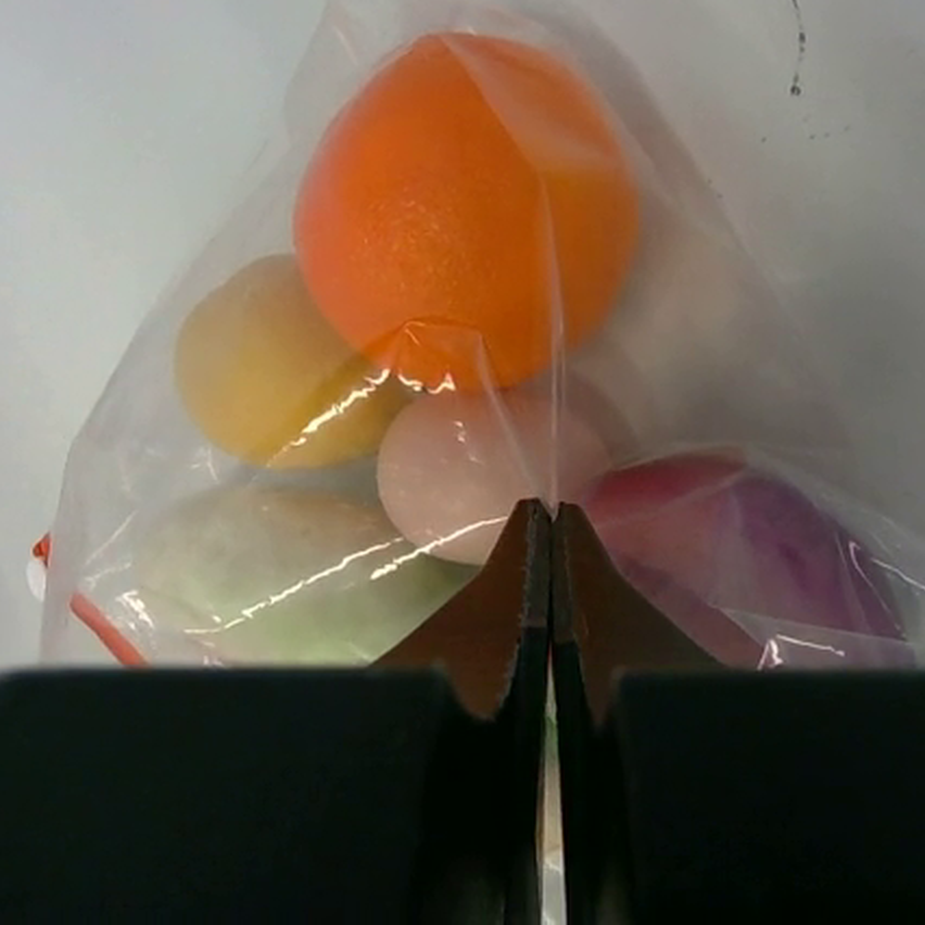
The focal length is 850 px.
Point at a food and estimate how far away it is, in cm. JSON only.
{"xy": [298, 398], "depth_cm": 21.8}
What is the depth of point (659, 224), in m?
0.210
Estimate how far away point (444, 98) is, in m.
0.168
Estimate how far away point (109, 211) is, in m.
0.331
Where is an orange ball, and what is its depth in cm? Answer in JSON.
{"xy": [467, 207], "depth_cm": 16.5}
